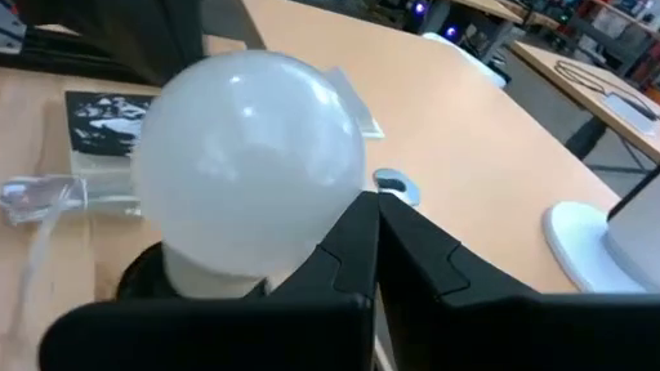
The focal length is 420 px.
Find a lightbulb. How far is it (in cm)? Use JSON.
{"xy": [248, 157], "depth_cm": 11.2}
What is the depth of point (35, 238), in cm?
33.9
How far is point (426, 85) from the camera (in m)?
0.974
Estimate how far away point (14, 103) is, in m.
0.439
